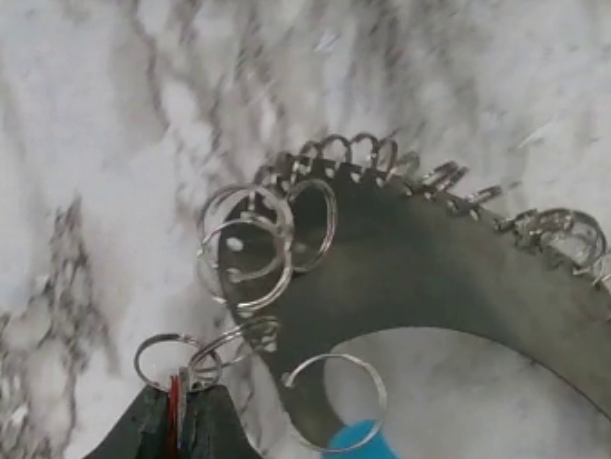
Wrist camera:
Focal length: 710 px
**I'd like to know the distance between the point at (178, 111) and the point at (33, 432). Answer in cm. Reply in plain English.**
The actual distance between the point at (178, 111) and the point at (33, 432) is close to 14.3 centimetres.

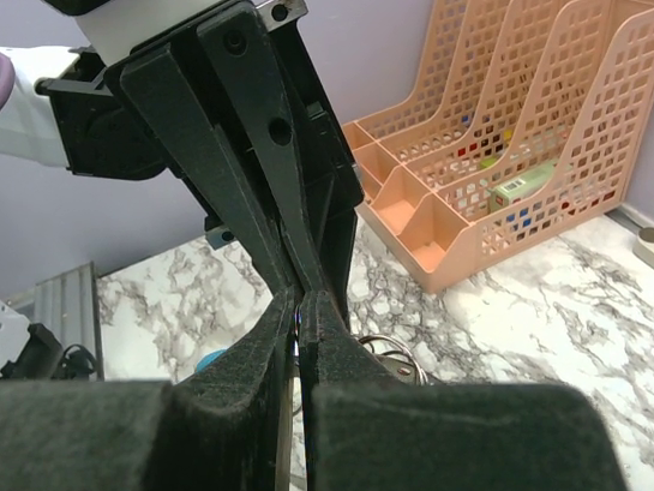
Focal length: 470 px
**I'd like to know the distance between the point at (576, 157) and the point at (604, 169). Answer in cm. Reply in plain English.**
The actual distance between the point at (576, 157) and the point at (604, 169) is close to 6.9 centimetres.

